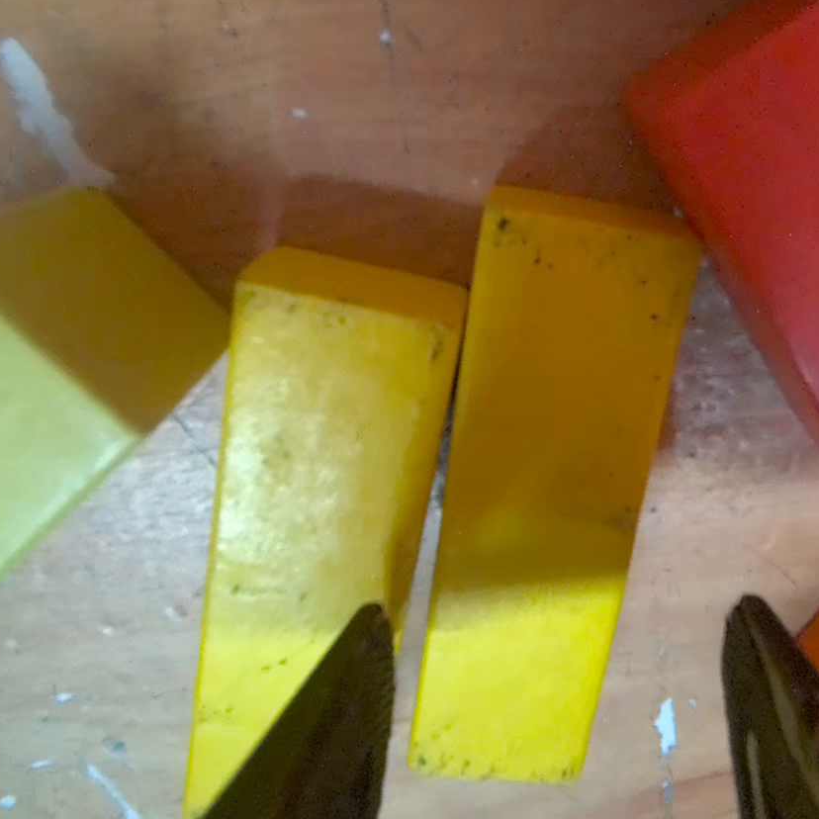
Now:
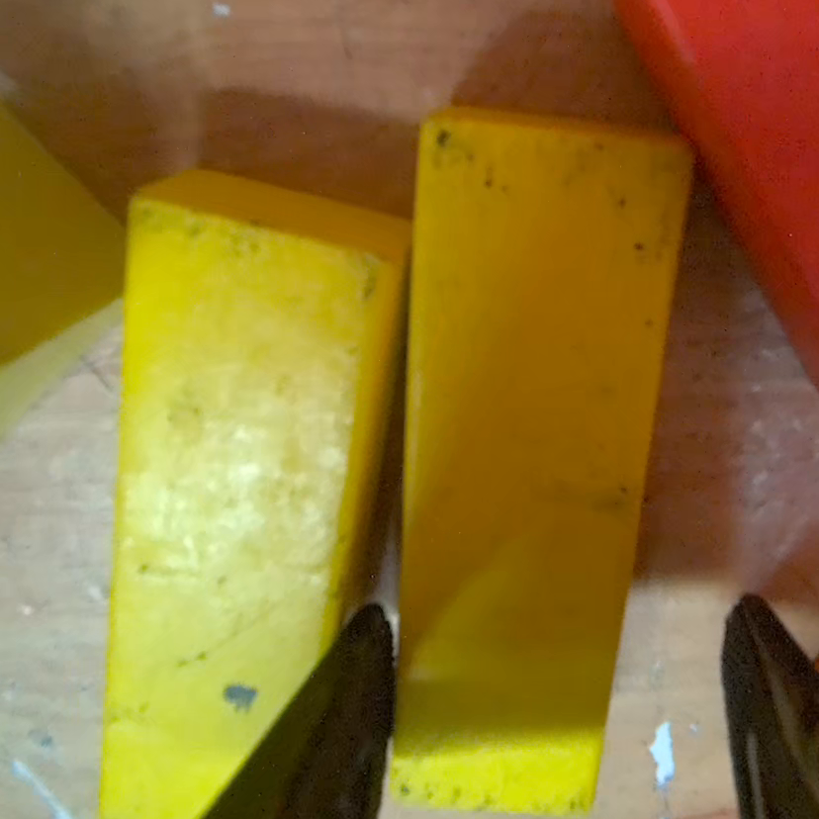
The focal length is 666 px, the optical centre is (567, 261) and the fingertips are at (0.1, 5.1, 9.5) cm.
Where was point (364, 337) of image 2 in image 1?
[430, 390]
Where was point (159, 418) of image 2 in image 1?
[254, 462]
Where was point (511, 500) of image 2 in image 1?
[544, 519]
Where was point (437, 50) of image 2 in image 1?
[482, 145]
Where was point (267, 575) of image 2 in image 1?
[342, 589]
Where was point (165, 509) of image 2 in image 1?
[257, 538]
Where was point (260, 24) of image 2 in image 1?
[332, 124]
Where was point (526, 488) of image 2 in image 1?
[550, 508]
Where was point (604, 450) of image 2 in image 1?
[614, 478]
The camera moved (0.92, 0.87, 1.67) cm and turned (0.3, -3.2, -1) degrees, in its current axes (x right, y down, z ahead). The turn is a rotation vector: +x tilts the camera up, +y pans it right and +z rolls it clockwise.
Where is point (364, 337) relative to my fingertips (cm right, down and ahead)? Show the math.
In image 1: (430, 390)
Lens distortion: small
With the camera's turn undone = (430, 390) rotated by (-0.3, 3.2, 1) degrees = (466, 390)
Disparity in x = 466 − 364 = 102 px
Pixels from centre = 466 − 567 = -101 px
Depth = (focal length × move right − pixels from centre × move ahead) / disparity = (666 × 0.92 − (-101) × 1.67) / 102 = (612.72 − (-168.67)) / 102 = 781.39 / 102 = 7.7 cm
Right of the camera = (x − centre x) × depth / focal length = (364 − 567) × 7.7 / 666 = -2.3 cm
Down from the camera = (y − centre y) × depth / focal length = (337 − 261) × 7.7 / 666 = 0.9 cm
From the fingertips = (right, down, depth) − fingertips = (-2.3, 0.9, 7.7) − (0.1, 5.1, 9.5) = (-2.4, -4.2, -1.8) cm
Between the fingers? no
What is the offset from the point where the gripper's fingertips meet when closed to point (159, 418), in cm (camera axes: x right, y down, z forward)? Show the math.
In image 1: (254, 462)
Lens distortion: small
With the camera's turn undone = (254, 462) rotated by (-0.3, 3.2, 1) degrees = (294, 456)
Disparity in x = 294 − 159 = 135 px
Pixels from centre = 294 − 567 = -273 px
Depth = (focal length × move right − pixels from centre × move ahead) / disparity = (666 × 0.92 − (-273) × 1.67) / 135 = (612.72 − (-455.91)) / 135 = 1068.63 / 135 = 7.9 cm
Right of the camera = (x − centre x) × depth / focal length = (159 − 567) × 7.9 / 666 = -4.8 cm
Down from the camera = (y − centre y) × depth / focal length = (418 − 261) × 7.9 / 666 = 1.9 cm
From the fingertips = (right, down, depth) − fingertips = (-4.8, 1.9, 7.9) − (0.1, 5.1, 9.5) = (-4.9, -3.2, -1.6) cm
Between the fingers? no
